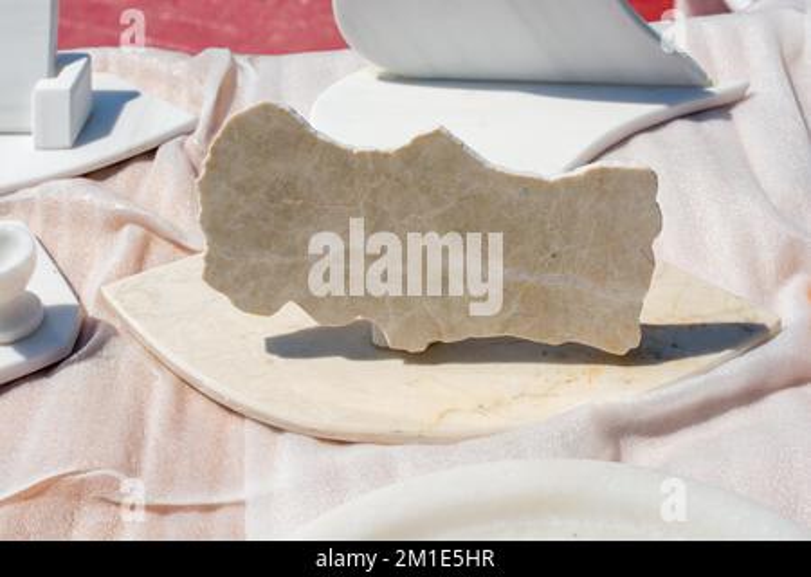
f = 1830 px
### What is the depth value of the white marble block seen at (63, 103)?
Looks like 0.938 meters.

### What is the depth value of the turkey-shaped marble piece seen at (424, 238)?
Looks like 0.738 meters.

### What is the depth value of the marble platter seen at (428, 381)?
Looks like 0.747 meters.

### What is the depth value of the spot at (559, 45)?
Looks like 0.958 meters.

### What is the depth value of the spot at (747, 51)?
Looks like 0.989 meters.

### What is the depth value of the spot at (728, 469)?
Looks like 0.704 meters.

